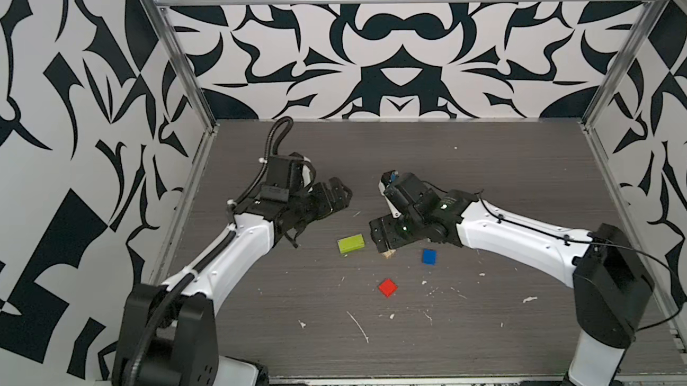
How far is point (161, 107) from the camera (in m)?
1.040
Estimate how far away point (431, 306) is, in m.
0.876
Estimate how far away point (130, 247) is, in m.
0.907
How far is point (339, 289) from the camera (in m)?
0.905
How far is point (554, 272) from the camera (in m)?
0.518
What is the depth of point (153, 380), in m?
0.426
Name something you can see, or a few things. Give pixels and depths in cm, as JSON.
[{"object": "dark blue cube block", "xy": [431, 257], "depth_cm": 94.9}, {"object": "aluminium corner frame post", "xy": [196, 88], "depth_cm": 116.8}, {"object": "small red cube block", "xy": [387, 287], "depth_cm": 89.6}]
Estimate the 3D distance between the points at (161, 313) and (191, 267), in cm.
8.3
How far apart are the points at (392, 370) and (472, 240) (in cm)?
37.2
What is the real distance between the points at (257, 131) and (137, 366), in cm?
95.5
